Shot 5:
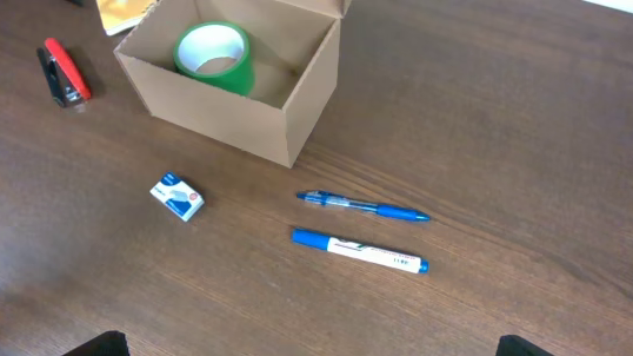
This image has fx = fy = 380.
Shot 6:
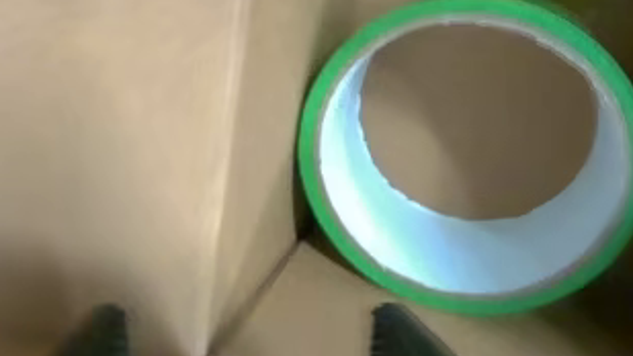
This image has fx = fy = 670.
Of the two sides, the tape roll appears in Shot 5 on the left.
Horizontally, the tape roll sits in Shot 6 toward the right.
